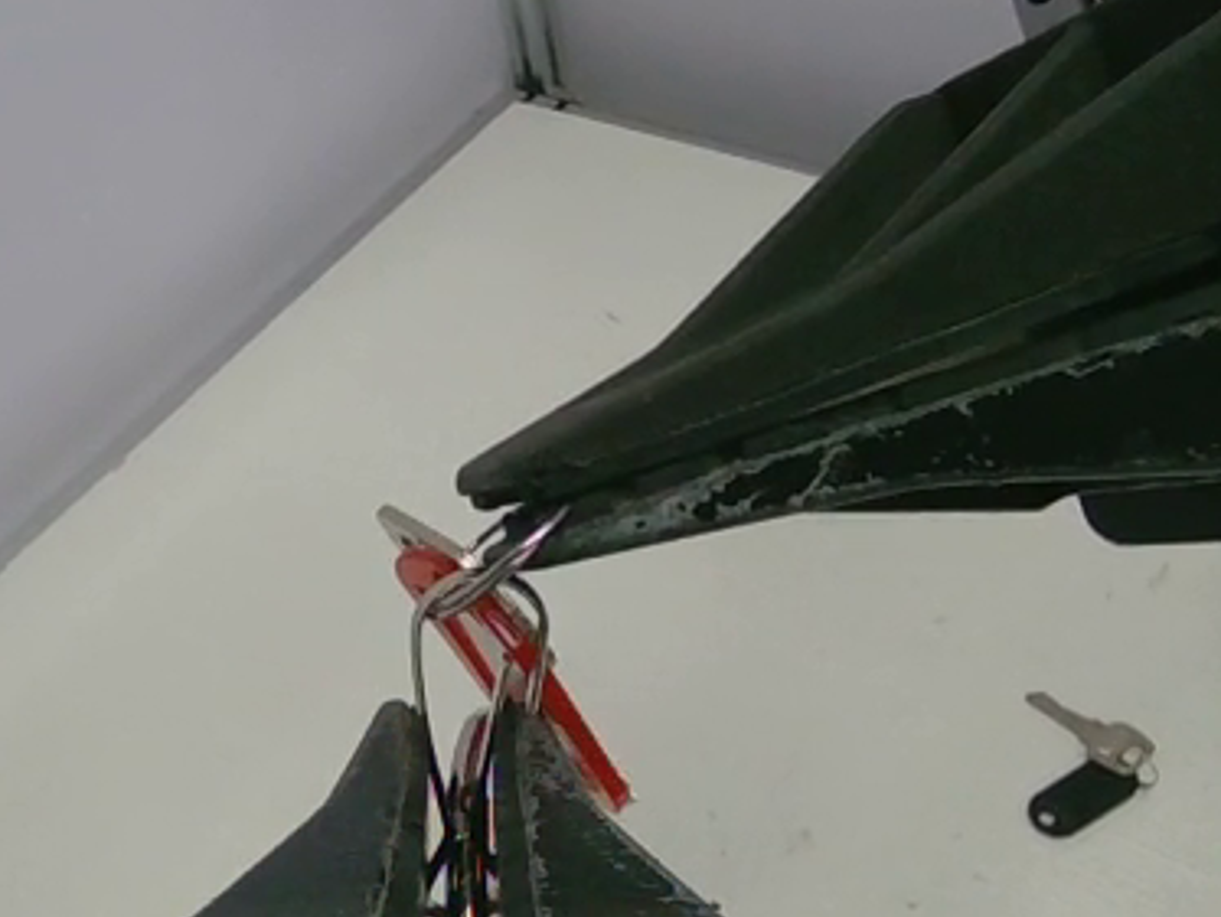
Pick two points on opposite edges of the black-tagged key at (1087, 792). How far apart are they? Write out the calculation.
Real span ≈ 4.1 cm
Edge pixels: (1036, 828), (1117, 773)
Span in the image = √((1117 − 1036)² + (828 − 773)²) = 98 px
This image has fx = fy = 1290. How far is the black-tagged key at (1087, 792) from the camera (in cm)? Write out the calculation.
Depth = focal length × real span / span in the image = 1290 × 4.1 / 98 = 54.0 cm
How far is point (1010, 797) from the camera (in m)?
0.529
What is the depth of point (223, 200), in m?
0.800
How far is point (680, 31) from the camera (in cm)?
87.0
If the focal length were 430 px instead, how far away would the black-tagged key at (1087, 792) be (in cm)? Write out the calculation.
Depth = focal length × real span / span in the image = 430 × 4.1 / 98 = 18.0 cm
